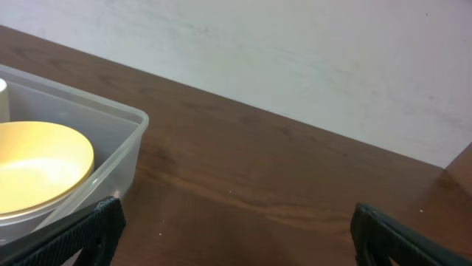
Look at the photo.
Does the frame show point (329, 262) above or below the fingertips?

below

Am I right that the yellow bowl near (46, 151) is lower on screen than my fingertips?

no

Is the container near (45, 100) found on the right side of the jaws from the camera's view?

no

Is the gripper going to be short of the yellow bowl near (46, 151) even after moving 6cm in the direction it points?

yes

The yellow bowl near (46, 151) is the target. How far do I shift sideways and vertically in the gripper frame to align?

left: 18.9cm, down: 4.6cm

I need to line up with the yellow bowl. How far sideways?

left: 18.9cm

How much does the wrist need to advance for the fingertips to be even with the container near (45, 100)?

approximately 18.5cm

